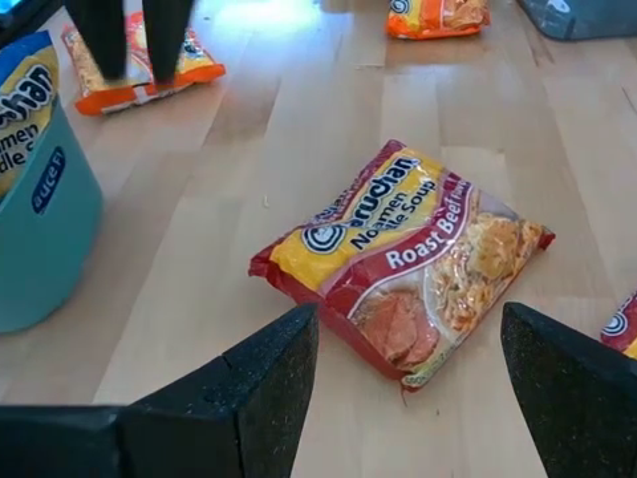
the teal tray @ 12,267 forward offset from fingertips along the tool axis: 10.9 centimetres
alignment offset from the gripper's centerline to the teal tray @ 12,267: 19.9 centimetres to the left, 3.3 centimetres down
